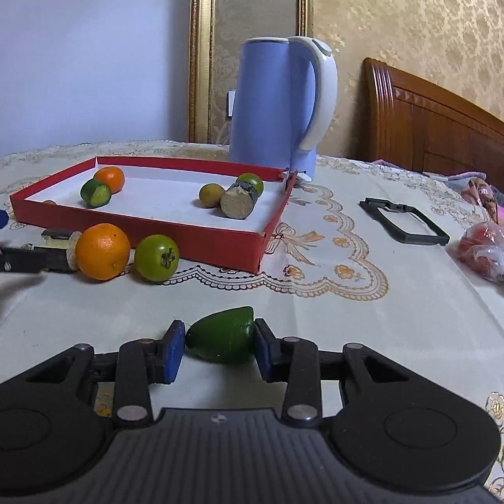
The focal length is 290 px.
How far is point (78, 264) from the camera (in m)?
0.202
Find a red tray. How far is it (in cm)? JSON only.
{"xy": [221, 248], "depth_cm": 22.2}
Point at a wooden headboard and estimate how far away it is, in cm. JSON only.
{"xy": [434, 124], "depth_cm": 84.2}
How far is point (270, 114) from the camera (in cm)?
38.0
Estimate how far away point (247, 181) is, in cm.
33.4
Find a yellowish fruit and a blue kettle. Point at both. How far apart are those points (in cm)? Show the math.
Yellowish fruit: at (211, 195), depth ≈ 32.1 cm
Blue kettle: at (279, 105), depth ≈ 37.0 cm
Gap in the image plane ≈ 17.8 cm
Depth gap = 37.0 - 32.1 = 4.9 cm
Straight-line distance = √(gap in the image plane² + depth gap²) = √(17.8² + 4.9²) = 18.5 cm
